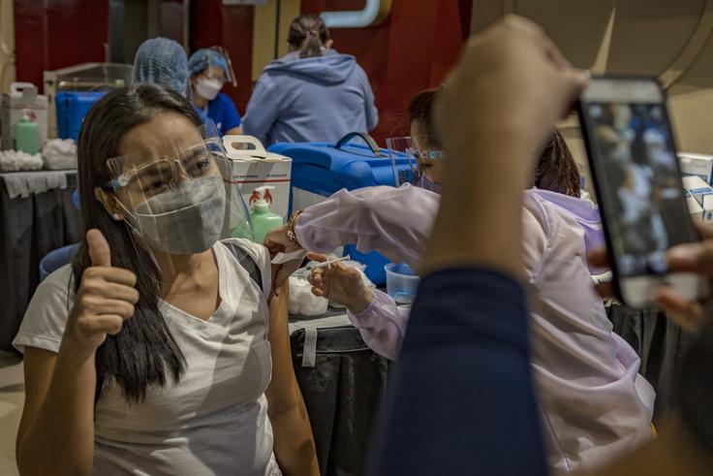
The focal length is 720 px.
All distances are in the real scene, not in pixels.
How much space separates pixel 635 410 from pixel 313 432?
2.71ft

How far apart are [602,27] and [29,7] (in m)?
5.41

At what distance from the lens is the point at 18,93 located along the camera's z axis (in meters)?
3.81

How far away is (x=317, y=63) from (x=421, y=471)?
371 centimetres

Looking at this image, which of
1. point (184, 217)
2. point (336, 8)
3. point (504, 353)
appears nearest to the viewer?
point (504, 353)

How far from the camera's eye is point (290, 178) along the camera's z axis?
84.7 inches

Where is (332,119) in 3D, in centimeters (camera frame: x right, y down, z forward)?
(-13, -67, 404)

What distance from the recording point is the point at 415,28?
18.8ft

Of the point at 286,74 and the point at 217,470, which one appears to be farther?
the point at 286,74

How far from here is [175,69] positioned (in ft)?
12.9

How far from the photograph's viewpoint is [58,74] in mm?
4949

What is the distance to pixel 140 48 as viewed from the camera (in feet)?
12.9

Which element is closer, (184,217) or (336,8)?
(184,217)

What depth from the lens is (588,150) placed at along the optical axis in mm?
612

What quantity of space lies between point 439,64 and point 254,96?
7.13ft

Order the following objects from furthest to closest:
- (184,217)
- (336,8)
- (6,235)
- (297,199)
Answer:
(336,8) > (6,235) > (297,199) > (184,217)

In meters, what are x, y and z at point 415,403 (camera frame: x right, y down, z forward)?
(0.04, 0.10, 0.45)

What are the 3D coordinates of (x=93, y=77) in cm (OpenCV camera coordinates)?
(-223, -136, 606)

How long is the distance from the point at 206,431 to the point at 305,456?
13.6 inches

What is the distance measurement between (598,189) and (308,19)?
12.6 feet

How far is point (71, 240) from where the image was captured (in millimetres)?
3650

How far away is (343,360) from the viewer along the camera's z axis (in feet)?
6.02
